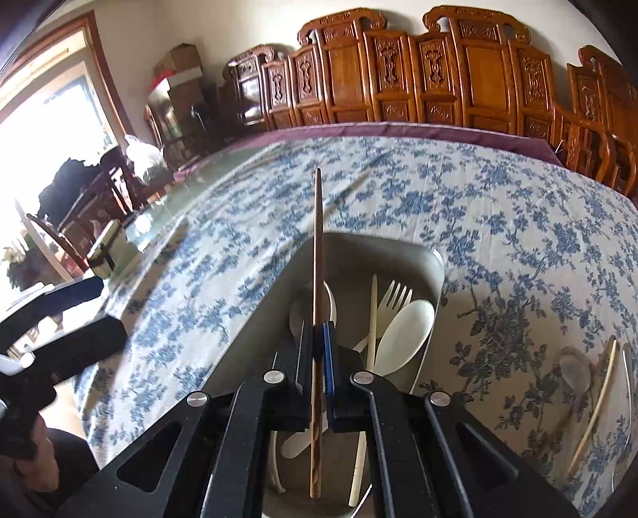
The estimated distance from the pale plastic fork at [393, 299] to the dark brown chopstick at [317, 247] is 3 inches.
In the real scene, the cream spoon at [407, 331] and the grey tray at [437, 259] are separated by 2 inches, point to point.
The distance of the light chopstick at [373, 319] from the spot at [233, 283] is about 7 inches.
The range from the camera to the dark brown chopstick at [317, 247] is 6 inches.
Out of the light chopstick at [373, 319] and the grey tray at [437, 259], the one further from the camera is the light chopstick.
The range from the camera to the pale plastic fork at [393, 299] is 7 inches.
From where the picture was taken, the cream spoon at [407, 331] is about 7 inches away.
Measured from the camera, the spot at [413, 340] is 6 inches away.
